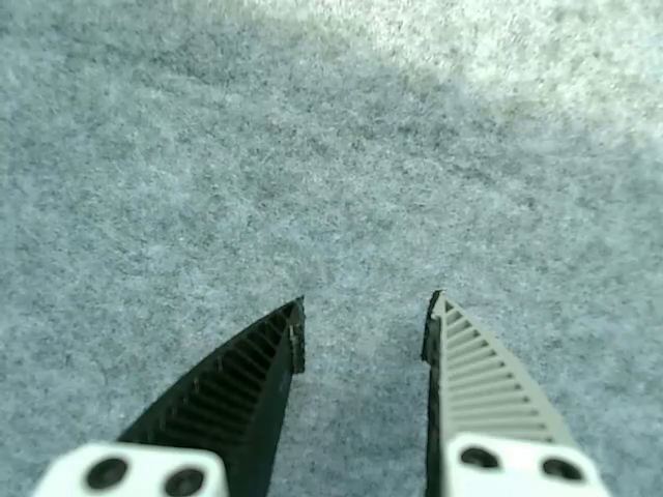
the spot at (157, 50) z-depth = 0.13 m
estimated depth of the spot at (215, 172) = 0.13 m
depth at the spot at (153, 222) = 0.14 m
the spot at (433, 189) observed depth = 0.13 m
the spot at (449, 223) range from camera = 0.13 m
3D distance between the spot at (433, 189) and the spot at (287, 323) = 0.06 m
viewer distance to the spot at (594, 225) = 0.13 m
